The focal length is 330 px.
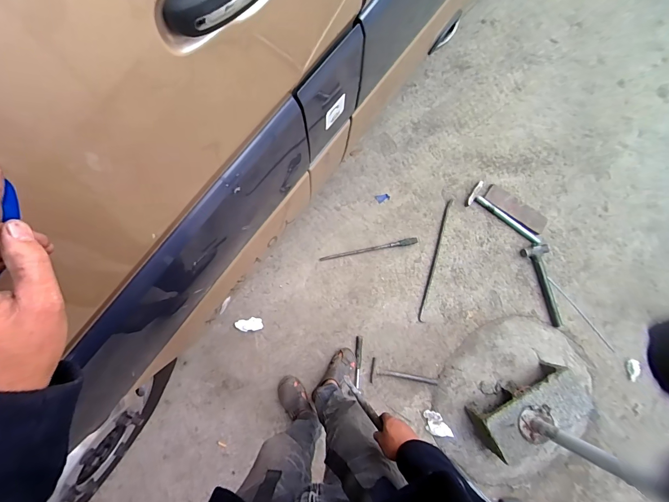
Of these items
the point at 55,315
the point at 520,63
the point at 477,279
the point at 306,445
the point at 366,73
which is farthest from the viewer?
the point at 520,63

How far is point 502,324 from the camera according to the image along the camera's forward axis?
1458mm

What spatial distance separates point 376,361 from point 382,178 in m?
0.812

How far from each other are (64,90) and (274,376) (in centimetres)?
131.1

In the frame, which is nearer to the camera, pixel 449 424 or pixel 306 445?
pixel 306 445

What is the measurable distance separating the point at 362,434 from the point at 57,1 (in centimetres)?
153.5

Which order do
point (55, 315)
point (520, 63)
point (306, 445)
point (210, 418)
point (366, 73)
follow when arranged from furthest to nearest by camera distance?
point (520, 63), point (210, 418), point (366, 73), point (306, 445), point (55, 315)

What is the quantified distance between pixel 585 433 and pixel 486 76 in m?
1.662

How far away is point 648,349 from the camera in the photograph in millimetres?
1417

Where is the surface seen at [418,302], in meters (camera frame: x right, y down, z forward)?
(0.370, 0.229, 1.460)

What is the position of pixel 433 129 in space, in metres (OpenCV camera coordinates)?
(0.472, -0.577, 1.568)

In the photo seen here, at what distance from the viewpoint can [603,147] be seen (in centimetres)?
136.9

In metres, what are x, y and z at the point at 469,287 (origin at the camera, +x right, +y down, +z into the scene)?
(0.608, 0.162, 1.481)

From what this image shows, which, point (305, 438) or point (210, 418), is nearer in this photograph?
point (305, 438)

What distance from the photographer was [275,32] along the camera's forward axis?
1.406 metres

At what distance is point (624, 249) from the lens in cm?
152.0

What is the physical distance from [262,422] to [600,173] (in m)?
1.808

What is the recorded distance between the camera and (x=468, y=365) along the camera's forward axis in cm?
141.1

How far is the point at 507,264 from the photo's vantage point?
4.906 feet

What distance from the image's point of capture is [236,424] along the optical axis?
1.343 meters

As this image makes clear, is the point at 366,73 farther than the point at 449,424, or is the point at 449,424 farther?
the point at 449,424

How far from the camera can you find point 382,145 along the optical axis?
5.141 ft

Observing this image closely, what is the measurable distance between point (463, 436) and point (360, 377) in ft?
1.570
